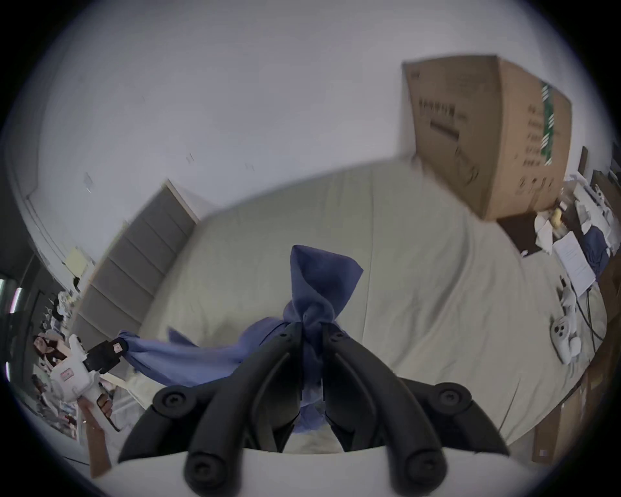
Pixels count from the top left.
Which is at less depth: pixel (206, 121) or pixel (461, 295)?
Pixel (461, 295), by the look of it.

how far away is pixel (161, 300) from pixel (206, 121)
Estimated: 95.7 cm.

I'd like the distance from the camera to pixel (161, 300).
It's 68.0 cm away.

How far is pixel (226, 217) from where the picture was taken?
Looks like 99.2 cm.

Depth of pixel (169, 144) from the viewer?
The camera is 80.0 cm from pixel (169, 144).

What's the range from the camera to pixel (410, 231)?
The camera is 49.4 cm from pixel (410, 231).

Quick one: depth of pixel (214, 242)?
83.9 cm.

